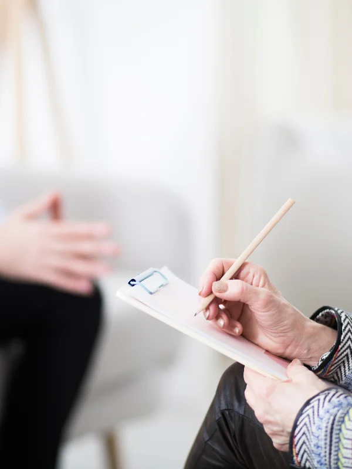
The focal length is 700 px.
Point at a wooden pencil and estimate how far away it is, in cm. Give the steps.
Position in the image: (248, 251)
Endpoints: (194, 315), (293, 200)
Size in the image = √((293 - 194)² + (315 - 200)²) = 152 px
Physical size ≈ 16.7 cm
Distance = focal length × physical size / size in the image = 700 × 16.7 / 152 = 76.9 cm
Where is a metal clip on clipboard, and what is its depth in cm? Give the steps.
Position in the image: (147, 276)
Endpoints: (128, 282), (167, 279)
Size in the image = √((167 - 128)² + (282 - 279)²) = 39 px
Physical size ≈ 4.3 cm
Distance = focal length × physical size / size in the image = 700 × 4.3 / 39 = 77.2 cm
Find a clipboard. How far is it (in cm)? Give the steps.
Position in the image: (183, 319)
Endpoints: (130, 279), (286, 378)
Size in the image = √((286 - 130)² + (378 - 279)²) = 185 px
Physical size ≈ 20.0 cm
Distance = focal length × physical size / size in the image = 700 × 20.0 / 185 = 75.7 cm
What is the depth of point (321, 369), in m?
0.769
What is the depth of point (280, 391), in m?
0.749
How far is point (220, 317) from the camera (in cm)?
78.1
